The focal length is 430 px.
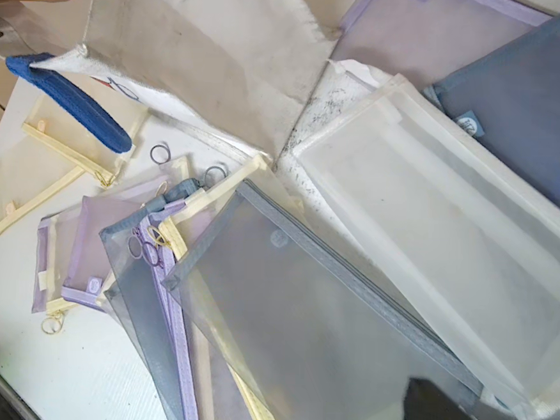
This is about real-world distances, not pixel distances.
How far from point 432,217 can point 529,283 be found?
2.76 inches

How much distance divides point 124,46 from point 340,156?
200 mm

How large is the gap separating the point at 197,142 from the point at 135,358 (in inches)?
9.00

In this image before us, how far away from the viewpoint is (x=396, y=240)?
0.37 m

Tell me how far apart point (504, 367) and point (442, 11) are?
0.26 metres

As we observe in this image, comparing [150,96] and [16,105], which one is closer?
[150,96]

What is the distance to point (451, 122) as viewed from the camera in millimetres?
357

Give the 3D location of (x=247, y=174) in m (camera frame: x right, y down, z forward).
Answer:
(-0.036, -0.035, 0.434)

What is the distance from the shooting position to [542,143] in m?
0.34

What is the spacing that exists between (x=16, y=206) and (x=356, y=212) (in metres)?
0.50

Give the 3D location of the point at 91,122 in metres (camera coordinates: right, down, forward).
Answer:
(-0.154, -0.067, 0.325)

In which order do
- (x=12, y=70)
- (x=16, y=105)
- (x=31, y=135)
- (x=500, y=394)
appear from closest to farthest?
(x=12, y=70) → (x=500, y=394) → (x=31, y=135) → (x=16, y=105)

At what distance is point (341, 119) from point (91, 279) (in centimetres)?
33.2

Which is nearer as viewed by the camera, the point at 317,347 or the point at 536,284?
the point at 536,284

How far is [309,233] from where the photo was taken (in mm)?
401

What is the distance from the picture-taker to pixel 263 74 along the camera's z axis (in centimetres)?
38.5

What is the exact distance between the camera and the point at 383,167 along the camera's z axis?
37.9 cm

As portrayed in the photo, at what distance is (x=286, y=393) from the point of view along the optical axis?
385 mm

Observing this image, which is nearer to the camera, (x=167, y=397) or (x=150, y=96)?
(x=150, y=96)

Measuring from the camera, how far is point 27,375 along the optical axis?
52.0 cm

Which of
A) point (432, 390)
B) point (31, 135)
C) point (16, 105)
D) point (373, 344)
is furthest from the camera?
point (16, 105)

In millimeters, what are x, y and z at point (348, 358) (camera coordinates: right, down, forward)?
(49, 108, 373)

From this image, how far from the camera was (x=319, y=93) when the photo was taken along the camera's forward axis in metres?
0.42
